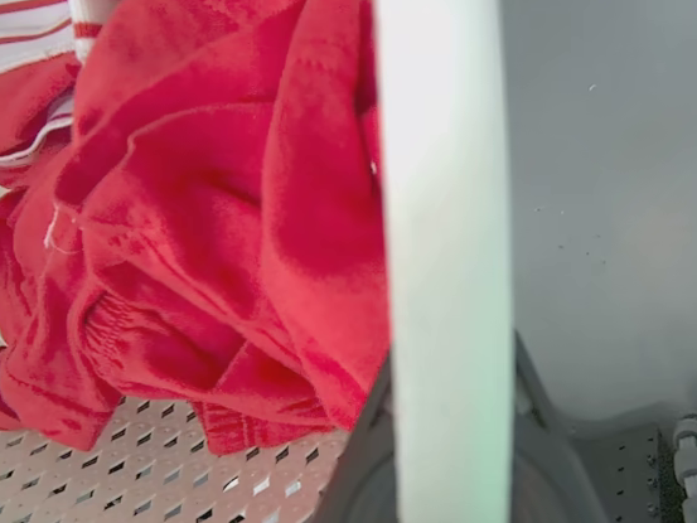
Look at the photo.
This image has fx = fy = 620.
Pixel (627, 368) has a depth from the camera of 40 cm.
In this image, the depth of pixel (691, 193) is roughly 34 cm.
From where the picture was taken, pixel (579, 224) is about 38 cm away.
From pixel (691, 193) to pixel (579, 224) it is 7 cm.
The estimated distance from pixel (691, 151) to pixel (606, 146) is 5 cm.
Of pixel (606, 146) and pixel (551, 354), the one farther from the camera is pixel (551, 354).
The distance between the lens and pixel (598, 348) is 41 cm.
Going straight from pixel (627, 368) to pixel (551, 354) covers 5 cm.
